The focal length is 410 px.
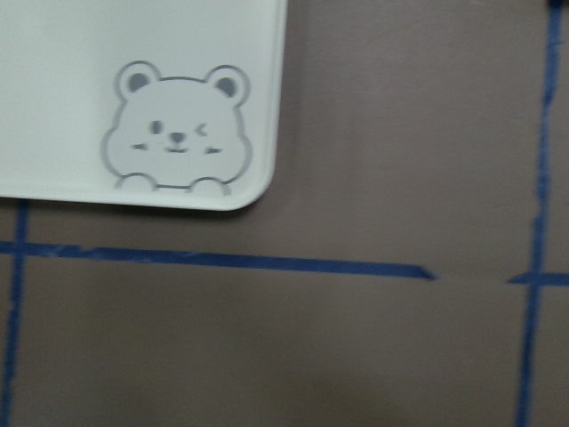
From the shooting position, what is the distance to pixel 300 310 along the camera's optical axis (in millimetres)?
321

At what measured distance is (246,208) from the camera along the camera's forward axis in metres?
0.322

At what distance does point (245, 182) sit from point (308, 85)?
90mm

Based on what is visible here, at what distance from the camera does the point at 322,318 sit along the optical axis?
320mm

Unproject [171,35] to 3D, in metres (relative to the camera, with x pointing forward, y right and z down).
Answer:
(0.321, -0.089, -0.138)

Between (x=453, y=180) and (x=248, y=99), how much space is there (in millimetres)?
171

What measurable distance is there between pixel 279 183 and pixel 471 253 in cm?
15.8

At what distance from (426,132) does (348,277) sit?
0.420ft

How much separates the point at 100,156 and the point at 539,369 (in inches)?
14.95

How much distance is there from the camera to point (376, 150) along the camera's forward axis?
0.320 metres

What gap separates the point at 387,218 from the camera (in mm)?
320

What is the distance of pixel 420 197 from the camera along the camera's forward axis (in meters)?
0.319

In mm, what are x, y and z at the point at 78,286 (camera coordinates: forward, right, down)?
(324, -163, 58)

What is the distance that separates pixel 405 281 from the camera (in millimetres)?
319

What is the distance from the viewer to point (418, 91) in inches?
12.60

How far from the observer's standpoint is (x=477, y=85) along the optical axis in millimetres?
319

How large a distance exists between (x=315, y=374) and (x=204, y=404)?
0.090 meters

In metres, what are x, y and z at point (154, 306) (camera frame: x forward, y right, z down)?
(0.323, -0.103, 0.074)
